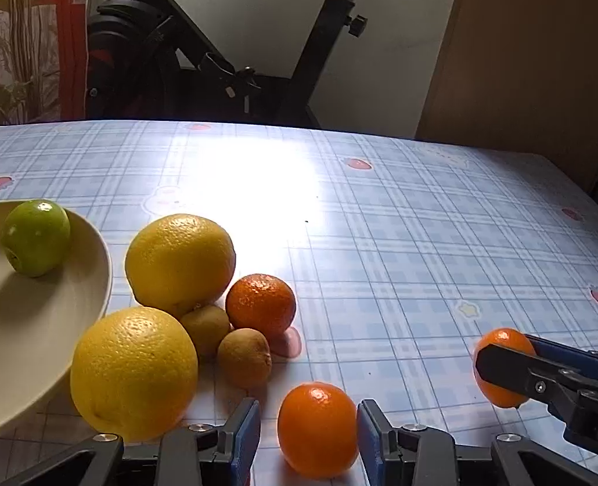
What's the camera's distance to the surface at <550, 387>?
Around 15.3 cm.
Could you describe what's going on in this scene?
Several round fruits sit on a table with a blue and white checked cloth, and a pale dish at the left holds a green one. Dark gripper jaws reach in from the bottom around an orange fruit, while another dark gripper at the right holds a similar one. Black equipment stands behind the table, and bright light reflects off the cloth.
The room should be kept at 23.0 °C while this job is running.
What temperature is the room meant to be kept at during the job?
23.0 °C
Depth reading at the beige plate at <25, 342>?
Around 19.7 cm.
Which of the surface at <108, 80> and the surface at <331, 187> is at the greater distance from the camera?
The surface at <108, 80>.
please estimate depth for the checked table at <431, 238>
Around 34.3 cm.
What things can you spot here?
Yellow, orange, brown and green fruits, a plate, a checked tablecloth, dark grippers, black equipment
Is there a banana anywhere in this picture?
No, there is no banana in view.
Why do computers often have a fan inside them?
A fan moves air over the hot parts to keep them from overheating.
